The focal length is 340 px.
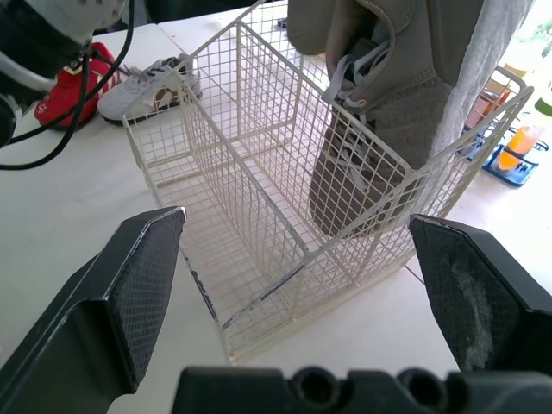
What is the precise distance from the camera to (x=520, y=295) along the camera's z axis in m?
0.06

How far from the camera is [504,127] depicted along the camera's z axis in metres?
0.23

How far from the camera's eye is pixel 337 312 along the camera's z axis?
1.092 ft

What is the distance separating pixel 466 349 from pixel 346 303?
0.908ft

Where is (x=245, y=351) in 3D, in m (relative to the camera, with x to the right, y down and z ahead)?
(-0.027, 0.128, 0.304)

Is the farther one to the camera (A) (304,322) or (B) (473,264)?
(A) (304,322)

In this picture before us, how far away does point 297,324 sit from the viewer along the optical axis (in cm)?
32.3

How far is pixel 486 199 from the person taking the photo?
1.445ft

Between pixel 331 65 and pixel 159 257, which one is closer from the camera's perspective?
pixel 159 257

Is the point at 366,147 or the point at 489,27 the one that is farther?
the point at 366,147

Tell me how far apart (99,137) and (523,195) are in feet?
1.96

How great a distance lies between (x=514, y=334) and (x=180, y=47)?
75.3 centimetres

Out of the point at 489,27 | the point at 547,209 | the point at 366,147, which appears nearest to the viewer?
the point at 489,27

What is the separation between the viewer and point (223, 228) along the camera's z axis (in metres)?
0.40

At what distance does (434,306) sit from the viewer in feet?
0.28

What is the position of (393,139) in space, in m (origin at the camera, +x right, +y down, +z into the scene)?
(0.080, -0.048, 0.227)

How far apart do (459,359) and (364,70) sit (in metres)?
0.18

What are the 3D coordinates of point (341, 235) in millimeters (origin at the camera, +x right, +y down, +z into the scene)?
(42, 16, 211)

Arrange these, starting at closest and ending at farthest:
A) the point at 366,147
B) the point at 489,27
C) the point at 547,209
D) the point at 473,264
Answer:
the point at 473,264, the point at 489,27, the point at 366,147, the point at 547,209

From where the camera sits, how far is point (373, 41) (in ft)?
0.67

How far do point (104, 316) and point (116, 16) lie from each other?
0.844ft

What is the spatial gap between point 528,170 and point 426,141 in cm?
34.5

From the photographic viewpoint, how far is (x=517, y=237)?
401 mm
